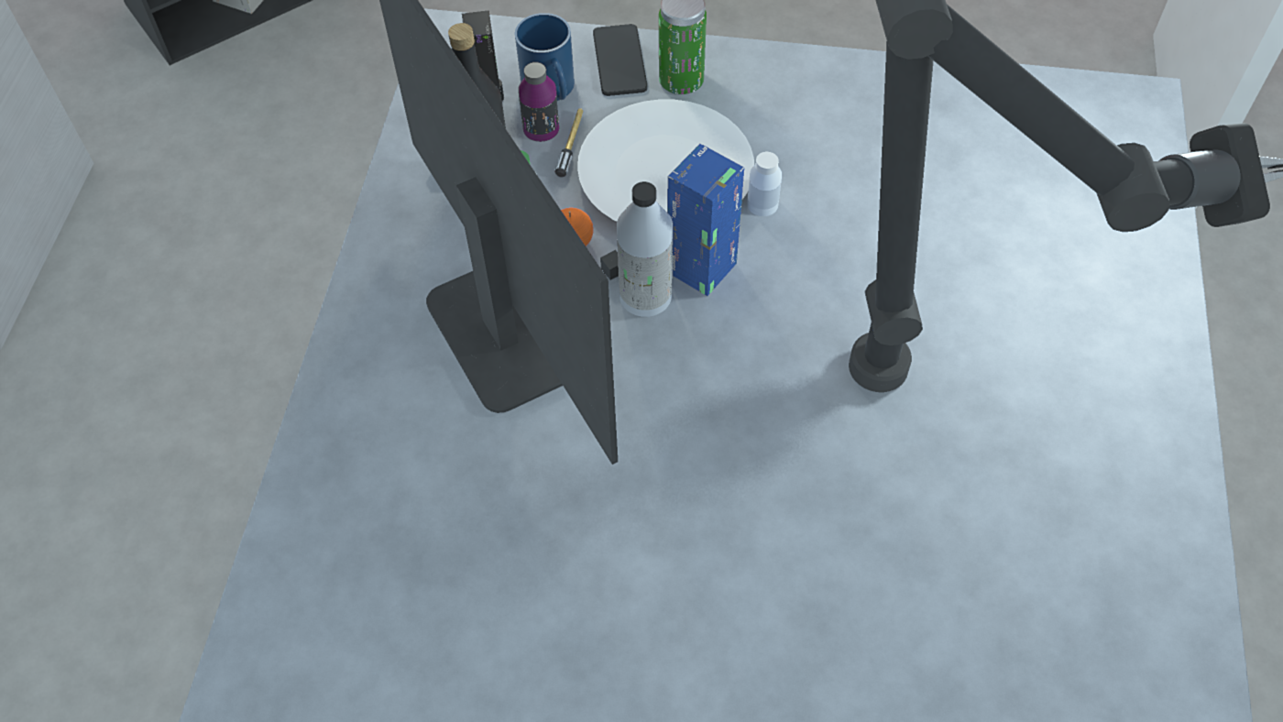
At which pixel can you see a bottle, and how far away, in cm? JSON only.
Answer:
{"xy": [538, 103], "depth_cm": 182.5}

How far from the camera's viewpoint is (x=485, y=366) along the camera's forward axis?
166.6cm

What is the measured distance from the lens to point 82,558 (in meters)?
2.41

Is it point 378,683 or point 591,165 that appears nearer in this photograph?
point 378,683

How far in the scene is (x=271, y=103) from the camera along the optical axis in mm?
3040

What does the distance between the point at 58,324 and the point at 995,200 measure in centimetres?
193.2

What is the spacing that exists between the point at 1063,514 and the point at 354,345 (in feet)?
3.01

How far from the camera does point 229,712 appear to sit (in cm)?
143.3

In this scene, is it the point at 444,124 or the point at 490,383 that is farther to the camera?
the point at 490,383

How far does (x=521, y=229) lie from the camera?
4.580 ft

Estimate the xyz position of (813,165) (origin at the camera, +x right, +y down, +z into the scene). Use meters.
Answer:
(0.247, -0.281, 1.859)

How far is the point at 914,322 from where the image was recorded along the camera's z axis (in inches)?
60.16

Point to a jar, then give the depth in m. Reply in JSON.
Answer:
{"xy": [682, 45], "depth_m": 1.849}

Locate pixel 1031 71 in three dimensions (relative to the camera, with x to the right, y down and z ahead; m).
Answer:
(0.589, -0.437, 1.956)

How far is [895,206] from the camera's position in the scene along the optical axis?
136.2cm

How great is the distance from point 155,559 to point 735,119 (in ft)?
4.47

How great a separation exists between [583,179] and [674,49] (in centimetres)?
23.3

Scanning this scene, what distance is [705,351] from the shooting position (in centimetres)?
168.7
